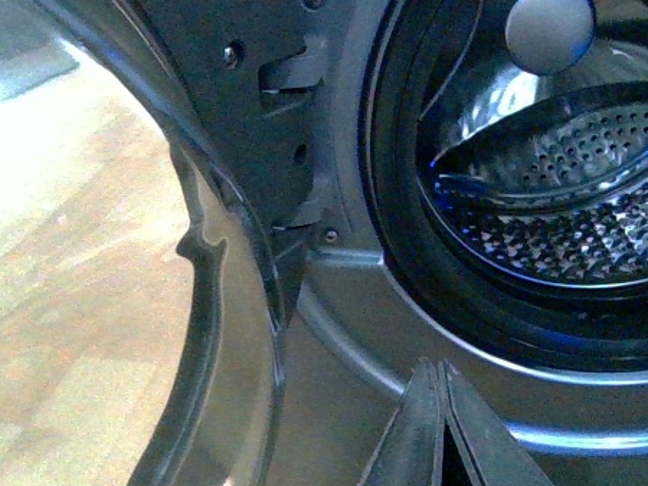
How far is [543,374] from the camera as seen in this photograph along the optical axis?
16.92 inches

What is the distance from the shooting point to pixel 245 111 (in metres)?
0.27

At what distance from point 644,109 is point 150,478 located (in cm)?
76.4

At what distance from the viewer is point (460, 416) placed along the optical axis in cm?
8.0

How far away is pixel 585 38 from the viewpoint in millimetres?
690

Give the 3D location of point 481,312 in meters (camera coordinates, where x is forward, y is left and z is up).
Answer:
(0.418, -0.117, -0.052)

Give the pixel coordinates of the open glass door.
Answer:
(221, 354)

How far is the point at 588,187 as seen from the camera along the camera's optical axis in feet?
2.67

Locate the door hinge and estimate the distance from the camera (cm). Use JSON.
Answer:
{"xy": [288, 74], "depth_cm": 29.8}

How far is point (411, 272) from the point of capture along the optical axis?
398mm

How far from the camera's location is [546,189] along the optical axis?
0.83 m

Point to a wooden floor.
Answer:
[26, 295]

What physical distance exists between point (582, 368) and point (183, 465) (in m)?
0.30

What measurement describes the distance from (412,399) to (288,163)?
9.17 inches

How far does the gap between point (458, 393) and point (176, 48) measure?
0.599ft

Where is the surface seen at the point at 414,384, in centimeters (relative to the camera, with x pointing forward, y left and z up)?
(8.8, -1.4, -2.2)

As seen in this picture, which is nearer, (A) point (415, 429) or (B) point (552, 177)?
(A) point (415, 429)

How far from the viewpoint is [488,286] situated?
441 mm

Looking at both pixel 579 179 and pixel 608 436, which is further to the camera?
pixel 579 179
